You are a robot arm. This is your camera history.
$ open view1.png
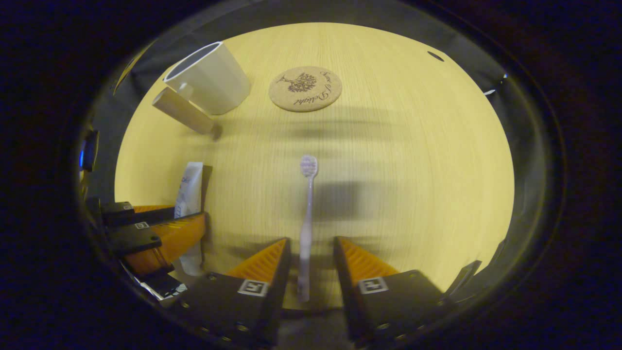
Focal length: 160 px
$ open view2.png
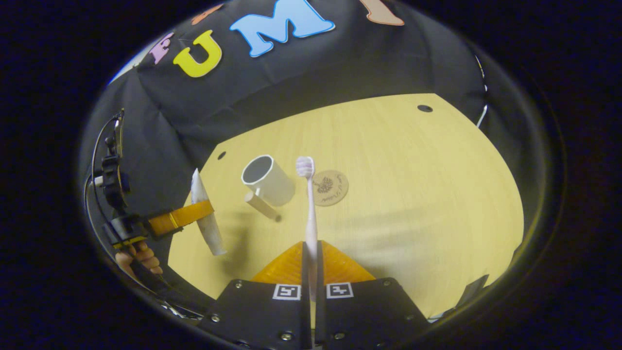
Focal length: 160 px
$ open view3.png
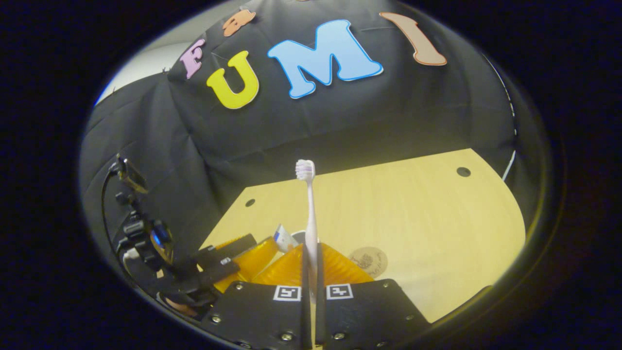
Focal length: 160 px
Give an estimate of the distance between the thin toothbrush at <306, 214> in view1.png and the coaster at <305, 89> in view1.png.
roughly 173 mm

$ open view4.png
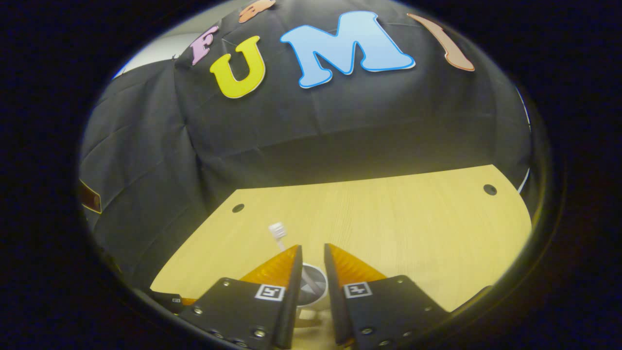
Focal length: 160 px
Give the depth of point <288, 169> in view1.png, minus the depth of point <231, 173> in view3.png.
-741 mm

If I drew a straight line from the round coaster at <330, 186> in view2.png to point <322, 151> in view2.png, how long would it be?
roughly 139 mm

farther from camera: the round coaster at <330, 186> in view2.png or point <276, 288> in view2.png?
the round coaster at <330, 186> in view2.png

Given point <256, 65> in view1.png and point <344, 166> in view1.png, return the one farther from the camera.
point <256, 65> in view1.png

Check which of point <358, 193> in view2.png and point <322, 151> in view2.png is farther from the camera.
point <322, 151> in view2.png

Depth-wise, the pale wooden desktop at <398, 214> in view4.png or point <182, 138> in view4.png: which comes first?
the pale wooden desktop at <398, 214> in view4.png

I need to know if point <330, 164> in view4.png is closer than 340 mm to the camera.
no

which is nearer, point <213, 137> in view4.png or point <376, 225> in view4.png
point <376, 225> in view4.png

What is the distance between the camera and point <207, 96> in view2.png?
roughly 553 mm

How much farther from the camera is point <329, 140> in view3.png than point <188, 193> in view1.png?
462 mm

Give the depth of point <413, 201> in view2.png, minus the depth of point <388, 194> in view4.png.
-160 mm

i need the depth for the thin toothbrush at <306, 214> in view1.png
roughly 151 mm

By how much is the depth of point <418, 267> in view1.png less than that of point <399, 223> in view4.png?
173 mm

